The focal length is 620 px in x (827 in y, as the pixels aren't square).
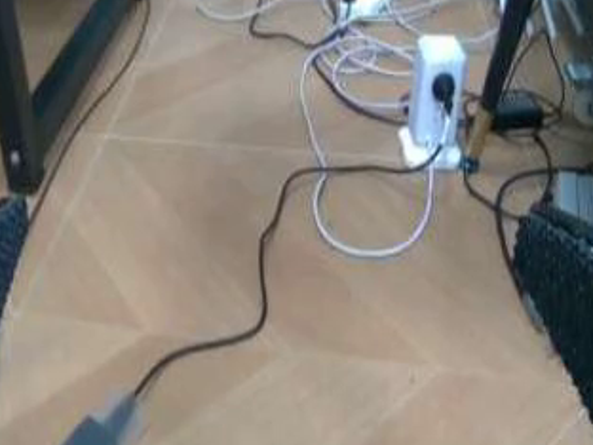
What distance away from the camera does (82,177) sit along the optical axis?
105.5 centimetres

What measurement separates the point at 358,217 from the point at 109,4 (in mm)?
732

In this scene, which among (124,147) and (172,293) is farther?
(124,147)

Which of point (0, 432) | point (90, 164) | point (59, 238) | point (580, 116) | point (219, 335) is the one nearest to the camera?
point (0, 432)

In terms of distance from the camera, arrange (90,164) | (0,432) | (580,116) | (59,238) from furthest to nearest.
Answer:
(580,116), (90,164), (59,238), (0,432)

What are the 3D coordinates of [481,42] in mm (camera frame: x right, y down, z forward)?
(415, -306, 1443)

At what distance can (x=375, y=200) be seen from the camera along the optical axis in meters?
1.043

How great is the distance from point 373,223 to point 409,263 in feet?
0.287

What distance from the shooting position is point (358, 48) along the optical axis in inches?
54.67

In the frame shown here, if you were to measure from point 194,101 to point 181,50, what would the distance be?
0.659 feet

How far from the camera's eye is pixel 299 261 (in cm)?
93.6

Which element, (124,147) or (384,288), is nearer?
(384,288)

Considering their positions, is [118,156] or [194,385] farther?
[118,156]

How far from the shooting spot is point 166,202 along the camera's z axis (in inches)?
40.10

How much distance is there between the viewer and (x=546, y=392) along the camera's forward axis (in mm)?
799

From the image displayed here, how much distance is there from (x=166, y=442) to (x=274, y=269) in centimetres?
27.6

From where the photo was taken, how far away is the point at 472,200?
105.2 centimetres

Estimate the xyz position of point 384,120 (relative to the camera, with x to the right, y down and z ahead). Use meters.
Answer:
(0.167, -0.147, 1.208)

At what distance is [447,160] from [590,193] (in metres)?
0.223

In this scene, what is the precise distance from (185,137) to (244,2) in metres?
0.525

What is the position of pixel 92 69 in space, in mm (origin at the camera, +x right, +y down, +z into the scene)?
(-436, -246, 1265)

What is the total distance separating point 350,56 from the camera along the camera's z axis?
1.378m

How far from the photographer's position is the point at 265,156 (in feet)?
3.648
